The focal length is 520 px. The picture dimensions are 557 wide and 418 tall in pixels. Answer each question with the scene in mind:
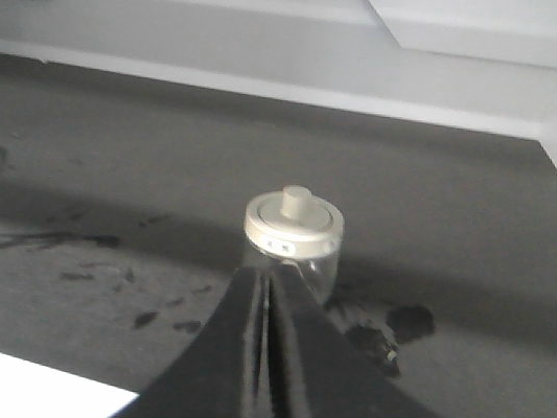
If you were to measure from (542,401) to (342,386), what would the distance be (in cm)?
38.1

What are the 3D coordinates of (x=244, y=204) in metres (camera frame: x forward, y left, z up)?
(0.600, 0.039, 0.005)

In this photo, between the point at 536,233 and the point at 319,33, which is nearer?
the point at 536,233

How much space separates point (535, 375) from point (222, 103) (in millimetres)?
662

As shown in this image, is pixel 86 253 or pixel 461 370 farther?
pixel 86 253

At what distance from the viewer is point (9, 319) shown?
0.406 metres

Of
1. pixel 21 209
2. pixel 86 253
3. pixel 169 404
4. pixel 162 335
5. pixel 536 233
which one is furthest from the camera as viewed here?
pixel 536 233

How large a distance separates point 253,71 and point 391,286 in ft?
1.958

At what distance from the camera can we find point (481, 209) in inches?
25.51

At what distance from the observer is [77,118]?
79.3cm

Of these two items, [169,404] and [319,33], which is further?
[319,33]

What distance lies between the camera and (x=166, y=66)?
3.303ft

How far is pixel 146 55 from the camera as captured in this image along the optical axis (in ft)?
3.303

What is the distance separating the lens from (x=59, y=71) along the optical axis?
1.010 meters

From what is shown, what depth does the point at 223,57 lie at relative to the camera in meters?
0.966

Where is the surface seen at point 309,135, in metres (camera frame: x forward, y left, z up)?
(0.816, -0.051, 0.117)

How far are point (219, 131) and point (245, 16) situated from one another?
0.846 ft

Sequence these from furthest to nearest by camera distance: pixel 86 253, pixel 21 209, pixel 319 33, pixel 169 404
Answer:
pixel 319 33
pixel 21 209
pixel 86 253
pixel 169 404

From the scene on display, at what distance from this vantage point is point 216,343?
3.32 inches

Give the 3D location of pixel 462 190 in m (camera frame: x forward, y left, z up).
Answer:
(0.691, -0.244, 0.025)

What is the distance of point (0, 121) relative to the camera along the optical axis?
0.753 m

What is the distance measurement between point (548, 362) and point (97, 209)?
447 millimetres

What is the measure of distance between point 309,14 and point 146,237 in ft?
1.804
